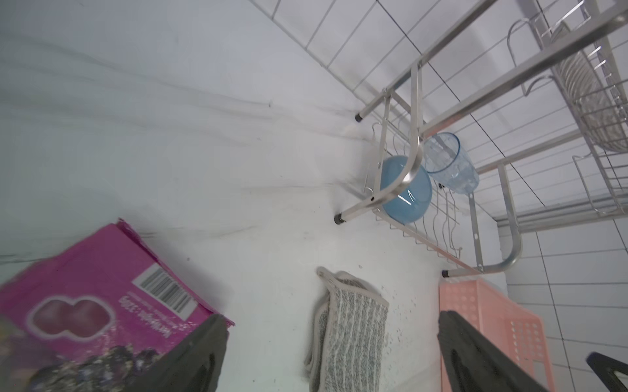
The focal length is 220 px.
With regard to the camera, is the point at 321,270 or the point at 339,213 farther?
the point at 339,213

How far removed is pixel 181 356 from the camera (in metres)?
0.068

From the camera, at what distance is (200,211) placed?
0.244m

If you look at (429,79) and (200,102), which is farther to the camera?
(429,79)

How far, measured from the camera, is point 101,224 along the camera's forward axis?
0.194 m

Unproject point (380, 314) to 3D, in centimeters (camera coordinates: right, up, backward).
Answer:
(10.1, -18.2, -35.9)

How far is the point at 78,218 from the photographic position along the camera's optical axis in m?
0.187

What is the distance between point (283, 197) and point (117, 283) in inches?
7.59

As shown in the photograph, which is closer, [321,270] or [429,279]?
[321,270]

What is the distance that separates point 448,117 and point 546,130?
1.473ft

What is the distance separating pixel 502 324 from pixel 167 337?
0.758 metres

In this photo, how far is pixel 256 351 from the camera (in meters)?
0.244

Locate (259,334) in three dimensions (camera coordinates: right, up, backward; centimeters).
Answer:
(-6.7, -14.9, -24.9)

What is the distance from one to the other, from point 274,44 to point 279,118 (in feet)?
0.461

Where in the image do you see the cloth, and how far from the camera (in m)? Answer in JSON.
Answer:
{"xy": [349, 332], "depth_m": 0.316}

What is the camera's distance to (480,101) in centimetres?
22.9

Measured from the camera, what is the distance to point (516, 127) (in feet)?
1.669

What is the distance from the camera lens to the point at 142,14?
0.871 feet
